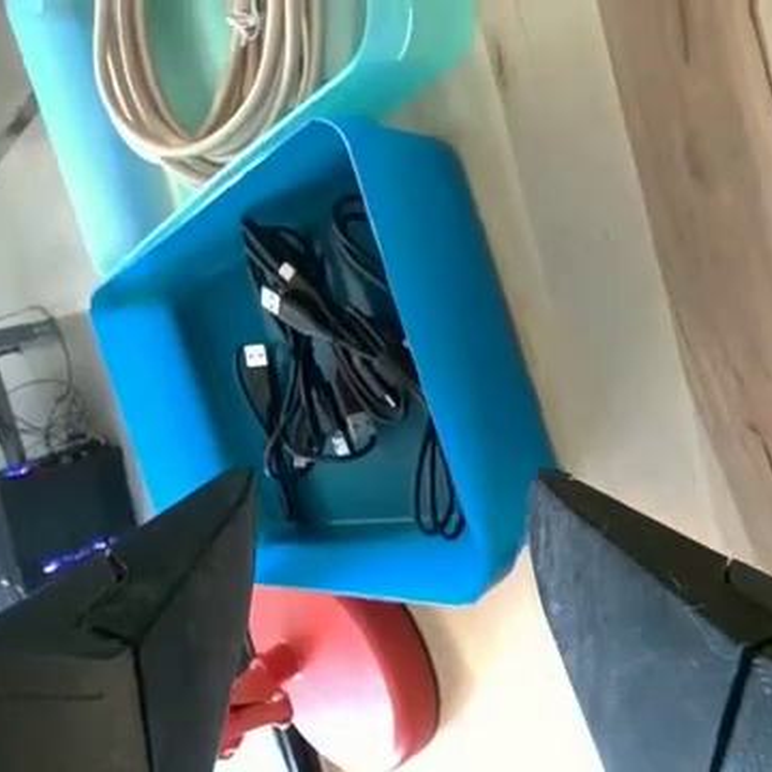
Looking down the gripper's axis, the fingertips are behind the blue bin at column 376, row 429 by 22.5 centimetres.
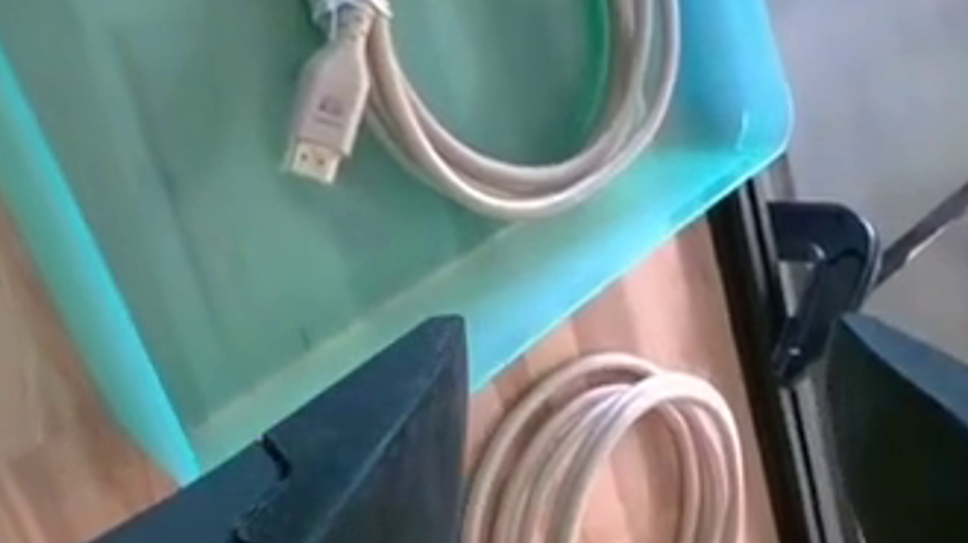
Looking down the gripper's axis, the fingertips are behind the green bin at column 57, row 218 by 7.8 centimetres.
